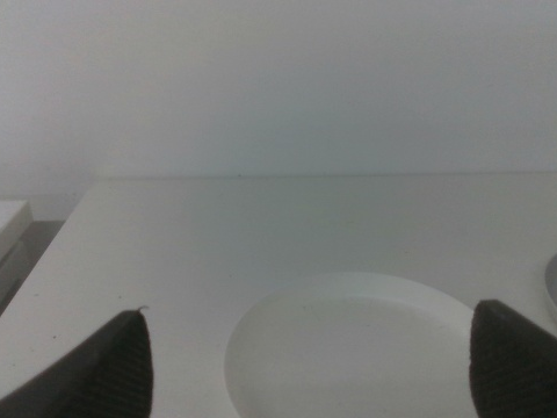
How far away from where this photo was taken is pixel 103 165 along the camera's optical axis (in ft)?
2.104

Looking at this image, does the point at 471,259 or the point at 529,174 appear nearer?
the point at 471,259

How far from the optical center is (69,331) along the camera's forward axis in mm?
399

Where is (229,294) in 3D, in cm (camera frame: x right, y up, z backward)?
(-4.1, -7.1, -43.7)

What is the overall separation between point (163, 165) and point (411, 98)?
306 millimetres

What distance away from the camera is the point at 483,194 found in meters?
0.600

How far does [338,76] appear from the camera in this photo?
59.4 centimetres

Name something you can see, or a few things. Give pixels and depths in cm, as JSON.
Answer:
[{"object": "white bowl", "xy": [352, 347], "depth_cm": 37.7}]

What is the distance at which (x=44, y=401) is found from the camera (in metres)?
0.081

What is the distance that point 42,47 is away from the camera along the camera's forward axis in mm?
575

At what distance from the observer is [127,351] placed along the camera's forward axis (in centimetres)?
10.5

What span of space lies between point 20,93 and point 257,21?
276 millimetres

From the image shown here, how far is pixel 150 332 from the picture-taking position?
39.6 cm

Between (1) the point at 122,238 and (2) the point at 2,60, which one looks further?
(2) the point at 2,60

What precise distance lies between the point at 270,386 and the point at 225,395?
0.098ft

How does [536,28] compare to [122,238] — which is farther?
[536,28]

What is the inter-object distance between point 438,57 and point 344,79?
10.7cm

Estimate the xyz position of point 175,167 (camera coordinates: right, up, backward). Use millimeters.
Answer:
(-125, 50, -644)
